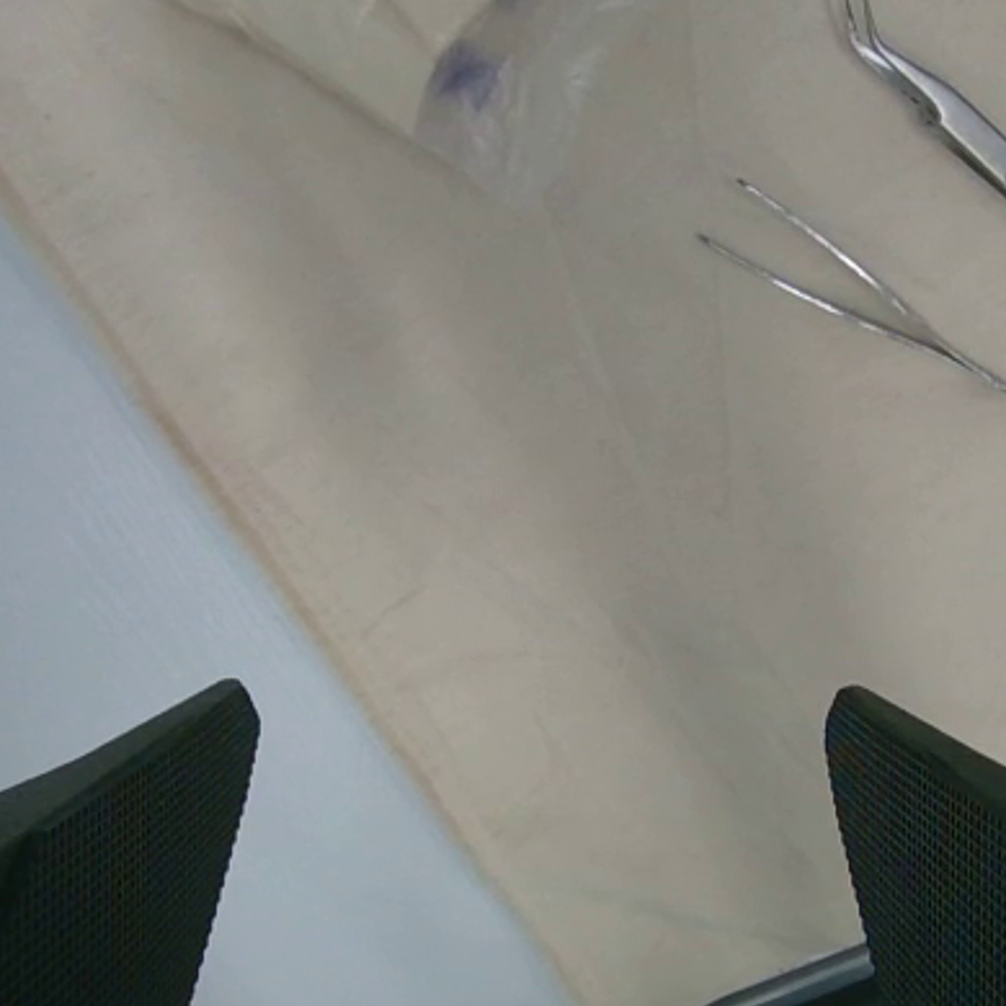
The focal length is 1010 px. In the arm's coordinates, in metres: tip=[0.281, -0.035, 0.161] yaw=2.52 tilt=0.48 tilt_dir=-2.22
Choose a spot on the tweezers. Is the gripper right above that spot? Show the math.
Tweezers: at (922, 339)
Spot straight below the gripper: (536, 443)
Gap right in the image ≈ 0.107 m
Gap up in the image ≈ 0.030 m
Image right, in the arm's axes = (cos(yaw), sin(yaw)) = (cos(2.52), sin(2.52)) = (-0.813, 0.582)
Image up, in the arm's axes = (-sin(yaw), cos(yaw)) = (-0.582, -0.813)
Move = gap right × image right + gap up × image up = 0.107 × (-0.813, 0.582) + 0.030 × (-0.582, -0.813) = (-0.104, 0.038) m
Target = tip + move = (0.281, -0.035) + (-0.104, 0.038) = (0.177, 0.003) m
Distance to move = √((-0.104)² + 0.038²) = 0.111 m
Lined up (within 0.02 m)? 0.111 ≥ 0.02, so no
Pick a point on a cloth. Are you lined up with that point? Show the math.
Cloth: at (594, 504)
Spot straight below the gripper: (536, 443)
Gap right in the image ≈ 0.017 m
Gap up in the image ≈ -0.019 m
Image right, in the arm's axes = (cos(yaw), sin(yaw)) = (cos(2.52), sin(2.52)) = (-0.813, 0.582)
Image up, in the arm's axes = (-sin(yaw), cos(yaw)) = (-0.582, -0.813)
Move = gap right × image right + gap up × image up = 0.017 × (-0.813, 0.582) + (-0.019) × (-0.582, -0.813) = (-0.003, 0.025) m
Target = tip + move = (0.281, -0.035) + (-0.003, 0.025) = (0.278, -0.010) m
Distance to move = √((-0.003)² + 0.025²) = 0.025 m
Lined up (within 0.02 m)? 0.025 ≥ 0.02, so no
